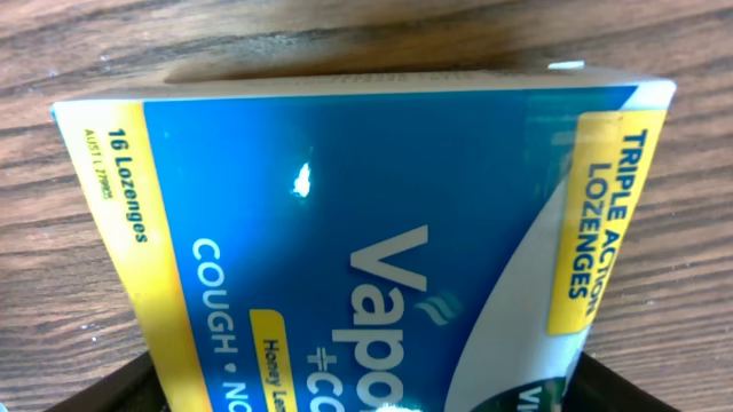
What distance separates point [607, 316] from point [727, 200]?
A) 3.9 cm
B) 7.9 cm
=> A
what depth is point [687, 237] at
A) 5.2 cm
B) 8.8 cm
=> B
what is distance of point [660, 40] to the camera
A) 3.4 cm
B) 7.1 cm
C) 2.3 cm
D) 4.9 cm
=> B
When you look at this photo, can you tell me which of the two, point [727, 200] or point [22, 327], is positioned farther away from the camera that took it?
A) point [22, 327]
B) point [727, 200]
=> A
Estimate how far point [711, 210] lies from point [687, 237] in the physical scene. Give it in cm.
=> 0.8 cm.
